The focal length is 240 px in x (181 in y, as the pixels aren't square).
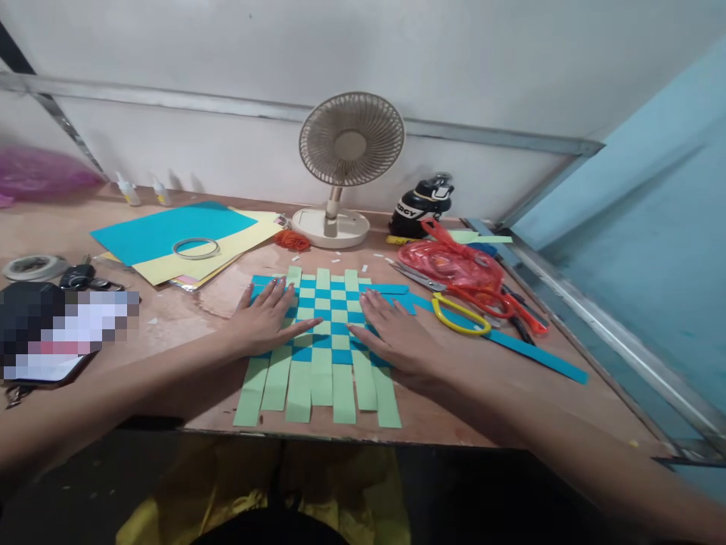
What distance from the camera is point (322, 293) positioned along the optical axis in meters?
0.424

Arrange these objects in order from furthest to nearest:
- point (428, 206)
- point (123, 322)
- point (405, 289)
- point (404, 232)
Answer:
point (404, 232), point (428, 206), point (405, 289), point (123, 322)

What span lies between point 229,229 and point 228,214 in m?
0.093

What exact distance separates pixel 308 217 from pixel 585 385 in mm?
604

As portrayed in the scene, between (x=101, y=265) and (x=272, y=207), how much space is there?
1.402 feet

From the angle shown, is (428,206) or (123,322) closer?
(123,322)

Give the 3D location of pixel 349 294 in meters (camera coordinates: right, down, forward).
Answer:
(-0.027, 0.053, 0.437)

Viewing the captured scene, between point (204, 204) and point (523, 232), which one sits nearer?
point (204, 204)

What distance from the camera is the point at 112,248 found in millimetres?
368

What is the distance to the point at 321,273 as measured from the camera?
460mm

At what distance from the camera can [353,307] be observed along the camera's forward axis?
0.413m

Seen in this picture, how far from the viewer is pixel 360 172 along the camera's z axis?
47.5cm

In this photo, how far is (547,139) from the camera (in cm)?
55.5

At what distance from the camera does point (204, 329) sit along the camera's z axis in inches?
12.23

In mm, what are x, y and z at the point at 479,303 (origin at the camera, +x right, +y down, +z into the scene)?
(202, 72, 484)

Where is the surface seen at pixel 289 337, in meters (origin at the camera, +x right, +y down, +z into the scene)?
(-0.101, 0.117, 0.309)

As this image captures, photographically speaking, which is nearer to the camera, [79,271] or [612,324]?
[79,271]

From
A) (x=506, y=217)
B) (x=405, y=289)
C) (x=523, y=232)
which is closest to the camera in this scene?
(x=405, y=289)

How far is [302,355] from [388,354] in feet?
0.384

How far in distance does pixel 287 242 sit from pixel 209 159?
36.2 cm

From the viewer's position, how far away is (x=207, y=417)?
0.780 ft

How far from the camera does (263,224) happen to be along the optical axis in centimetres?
51.6

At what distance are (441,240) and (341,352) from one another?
366 mm
